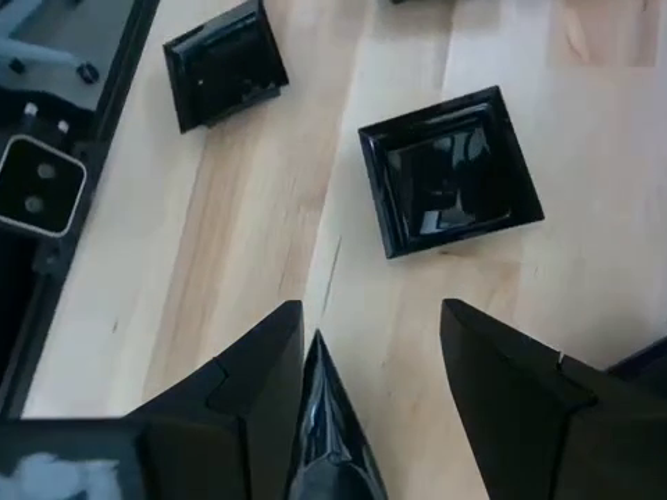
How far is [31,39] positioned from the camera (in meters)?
1.758

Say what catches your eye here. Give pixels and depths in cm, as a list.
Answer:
- pointed leaf-shaped plate (325, 417): 17.6 cm

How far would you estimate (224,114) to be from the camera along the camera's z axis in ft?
0.778

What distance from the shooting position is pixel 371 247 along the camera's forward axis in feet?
0.676

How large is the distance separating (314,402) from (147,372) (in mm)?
96

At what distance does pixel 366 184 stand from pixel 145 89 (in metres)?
0.156

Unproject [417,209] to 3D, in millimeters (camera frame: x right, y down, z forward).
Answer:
(37, -18, 197)

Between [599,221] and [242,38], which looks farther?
[242,38]

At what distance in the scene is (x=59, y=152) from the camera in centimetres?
23.7

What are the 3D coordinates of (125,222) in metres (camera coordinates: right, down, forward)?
(-0.116, -0.015, 0.251)

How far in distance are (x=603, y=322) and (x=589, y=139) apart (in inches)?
3.04

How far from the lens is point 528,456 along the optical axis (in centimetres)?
7.1

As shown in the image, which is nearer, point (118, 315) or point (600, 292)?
point (600, 292)

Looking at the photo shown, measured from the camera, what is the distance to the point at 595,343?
170 mm

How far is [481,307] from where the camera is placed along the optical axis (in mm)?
185

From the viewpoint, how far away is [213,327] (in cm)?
21.9

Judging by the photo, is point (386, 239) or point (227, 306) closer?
point (386, 239)

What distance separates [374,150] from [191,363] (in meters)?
0.133
